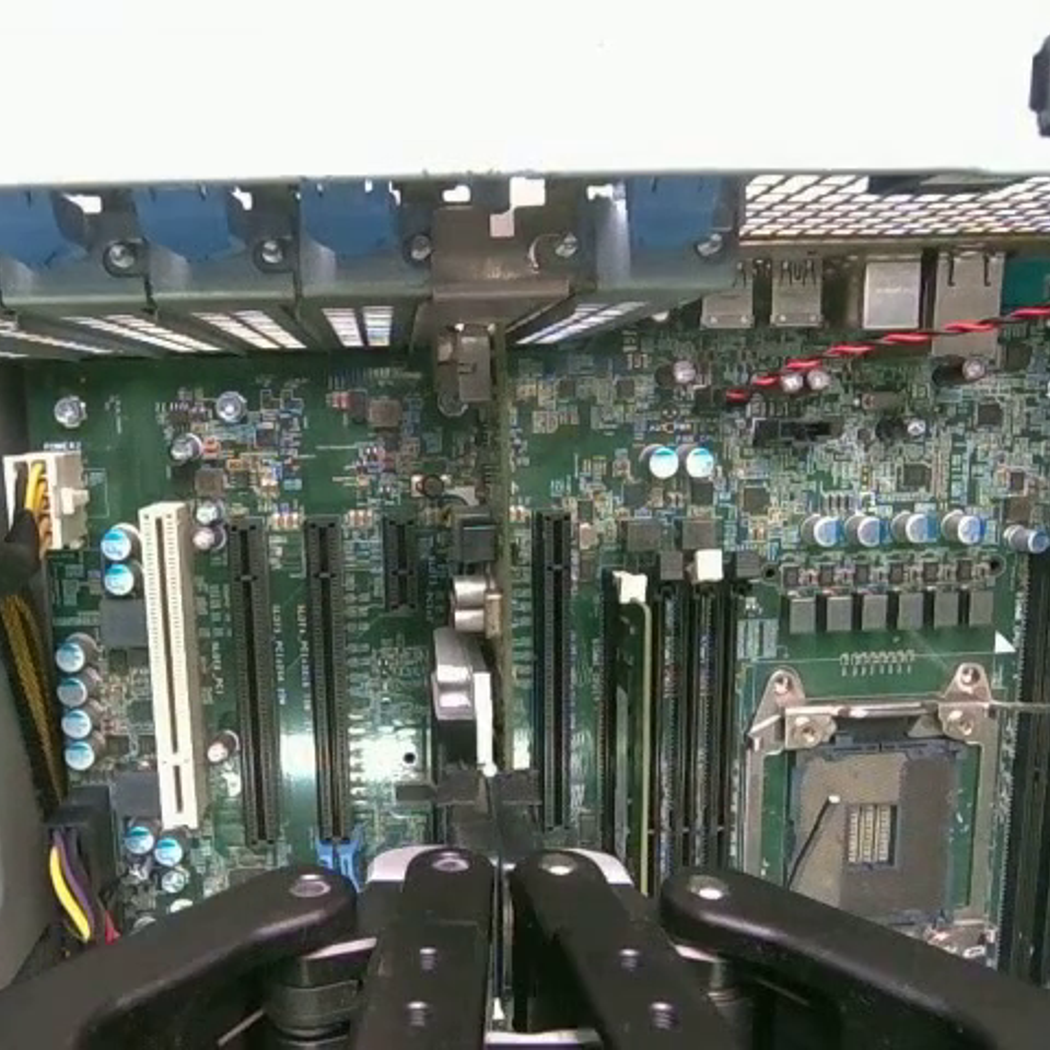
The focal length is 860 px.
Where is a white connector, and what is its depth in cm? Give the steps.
Pixel: (171, 655)
Edges: (165, 501), (183, 827)
Size in pixels = sqrt((183 - 165)**2 + (827 - 501)**2) = 326 px
Actual size ~ 8.6 cm
Depth = focal length * actual size / size in pixels = 860 * 8.6 / 326 = 22.7 cm
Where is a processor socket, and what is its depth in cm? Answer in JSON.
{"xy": [878, 814], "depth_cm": 25.2}
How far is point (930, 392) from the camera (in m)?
0.24
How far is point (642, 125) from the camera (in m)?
0.08
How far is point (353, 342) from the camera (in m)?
0.20
